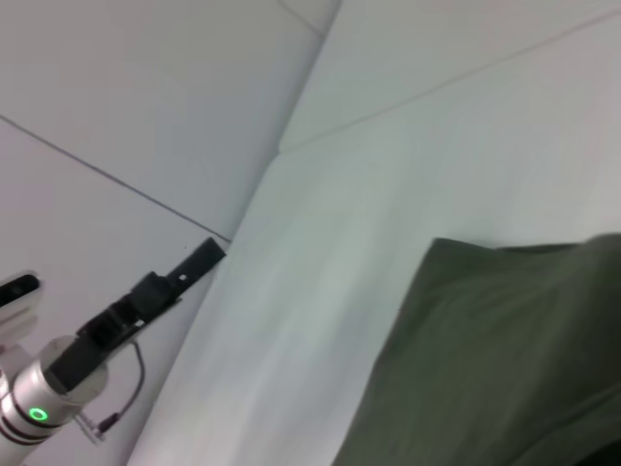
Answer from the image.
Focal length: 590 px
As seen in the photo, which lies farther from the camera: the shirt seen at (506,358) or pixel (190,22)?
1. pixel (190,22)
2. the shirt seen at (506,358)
1
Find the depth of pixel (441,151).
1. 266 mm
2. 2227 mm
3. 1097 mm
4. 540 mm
4
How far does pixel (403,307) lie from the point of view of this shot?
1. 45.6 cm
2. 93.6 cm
1
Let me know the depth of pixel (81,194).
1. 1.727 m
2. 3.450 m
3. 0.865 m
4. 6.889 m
3
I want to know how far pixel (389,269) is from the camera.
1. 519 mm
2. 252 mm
1
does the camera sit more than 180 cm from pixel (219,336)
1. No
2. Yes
1
